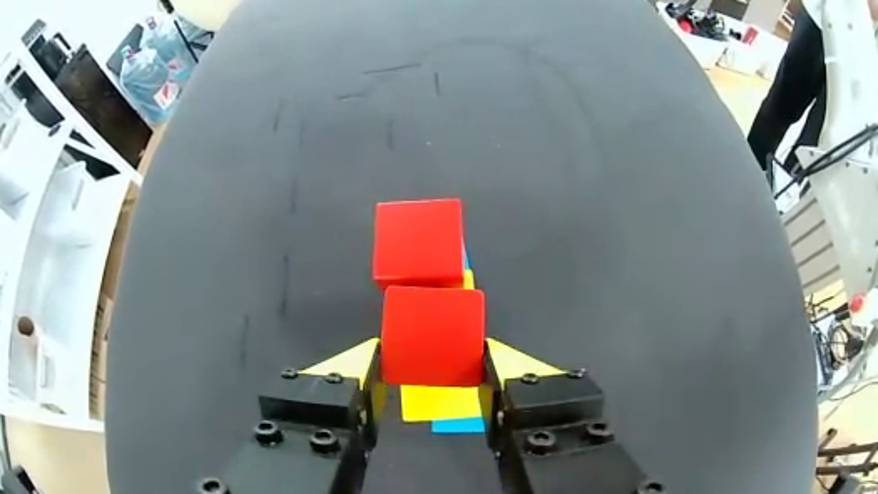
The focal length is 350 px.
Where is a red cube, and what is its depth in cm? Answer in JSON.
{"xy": [432, 327], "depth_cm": 10.1}
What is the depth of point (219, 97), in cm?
35.7
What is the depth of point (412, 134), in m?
0.297
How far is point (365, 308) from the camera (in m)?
0.229
